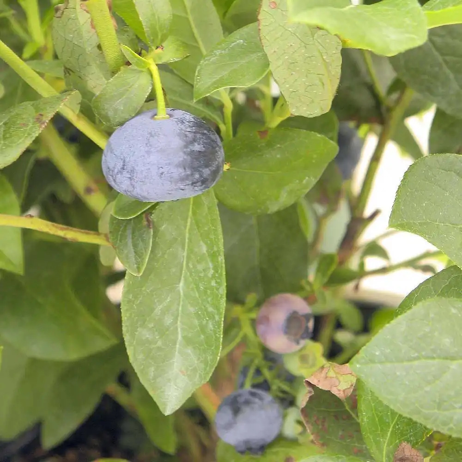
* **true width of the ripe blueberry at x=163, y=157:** 1.7 cm
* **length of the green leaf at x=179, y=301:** 3.6 cm
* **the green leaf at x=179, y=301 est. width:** 1.7 cm
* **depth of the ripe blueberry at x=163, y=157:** 11.4 cm
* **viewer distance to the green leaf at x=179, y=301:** 13.4 cm
